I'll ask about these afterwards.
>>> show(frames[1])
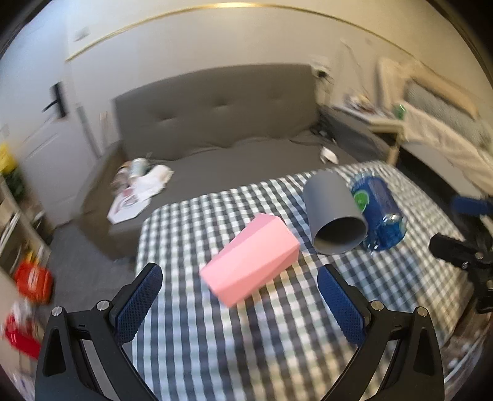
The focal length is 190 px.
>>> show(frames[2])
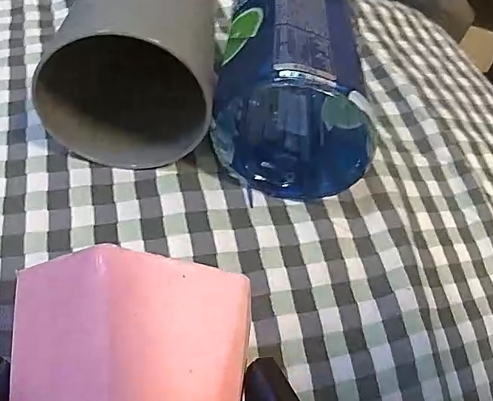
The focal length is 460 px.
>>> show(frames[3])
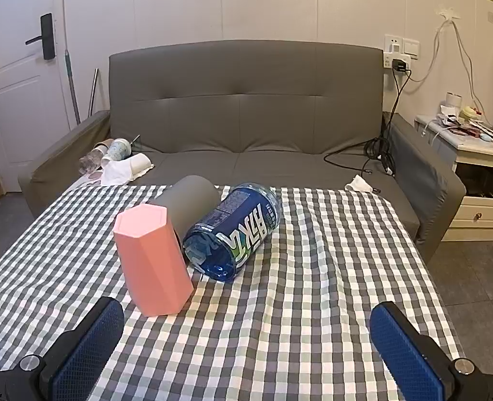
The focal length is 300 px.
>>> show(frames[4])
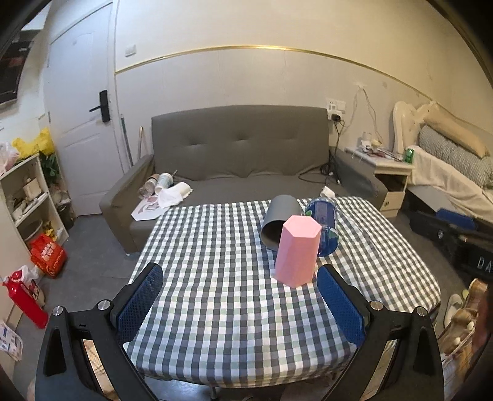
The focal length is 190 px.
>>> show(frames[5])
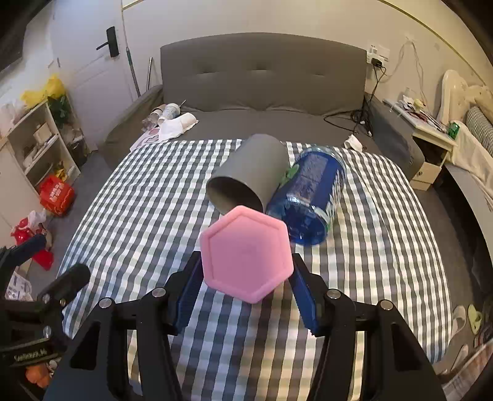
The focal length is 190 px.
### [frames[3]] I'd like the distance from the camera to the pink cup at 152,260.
Approx. 23.5 cm

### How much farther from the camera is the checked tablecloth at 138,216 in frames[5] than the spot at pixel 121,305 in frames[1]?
17.3 cm

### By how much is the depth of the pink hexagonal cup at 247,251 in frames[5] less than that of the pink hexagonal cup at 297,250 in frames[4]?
13.4 cm

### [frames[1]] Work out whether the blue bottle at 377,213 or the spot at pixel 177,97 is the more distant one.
The spot at pixel 177,97

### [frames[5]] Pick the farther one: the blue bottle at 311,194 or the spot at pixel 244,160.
The spot at pixel 244,160

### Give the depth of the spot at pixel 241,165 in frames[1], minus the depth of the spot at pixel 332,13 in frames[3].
-19.9 cm

